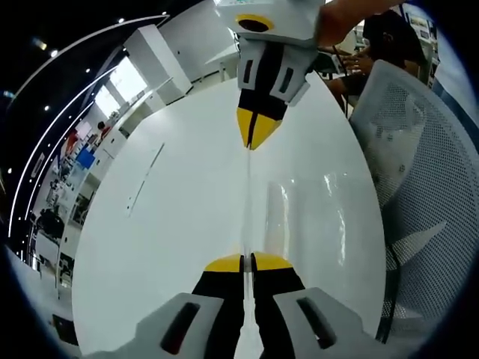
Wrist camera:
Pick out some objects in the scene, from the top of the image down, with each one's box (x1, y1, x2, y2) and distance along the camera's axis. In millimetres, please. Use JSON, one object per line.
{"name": "white desk", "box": [205, 43, 240, 82], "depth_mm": 1552}
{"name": "white desk", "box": [73, 74, 385, 355], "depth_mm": 328}

